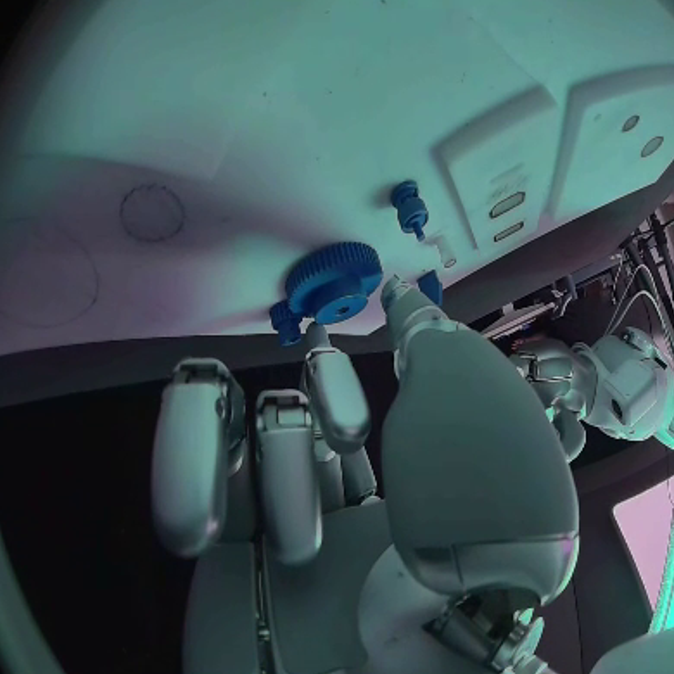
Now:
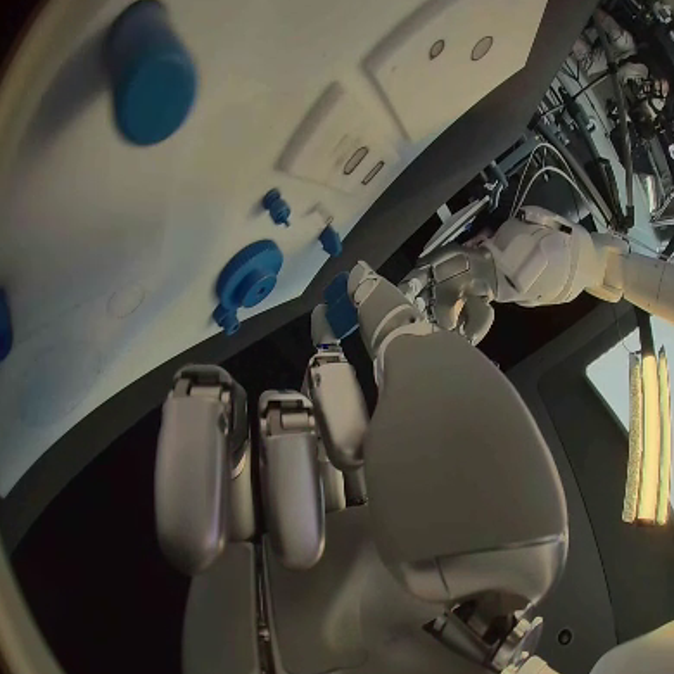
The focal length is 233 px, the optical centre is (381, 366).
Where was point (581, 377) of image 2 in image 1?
[607, 514]
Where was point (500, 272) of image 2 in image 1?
[605, 393]
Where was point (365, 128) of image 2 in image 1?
[536, 169]
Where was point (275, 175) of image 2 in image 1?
[425, 163]
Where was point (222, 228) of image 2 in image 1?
[328, 194]
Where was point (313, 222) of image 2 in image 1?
[427, 256]
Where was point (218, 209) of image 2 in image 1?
[337, 158]
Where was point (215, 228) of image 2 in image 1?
[319, 186]
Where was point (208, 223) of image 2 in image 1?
[314, 171]
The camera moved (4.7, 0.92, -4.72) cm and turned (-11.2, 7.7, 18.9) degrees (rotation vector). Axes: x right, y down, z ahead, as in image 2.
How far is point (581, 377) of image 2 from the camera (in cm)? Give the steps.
In image 1: (607, 514)
Lens distortion: too large to triangulate
Depth ≈ 163.5 cm
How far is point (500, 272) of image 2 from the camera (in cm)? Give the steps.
In image 1: (605, 393)
Lens distortion: too large to triangulate
Depth ≈ 23.0 cm
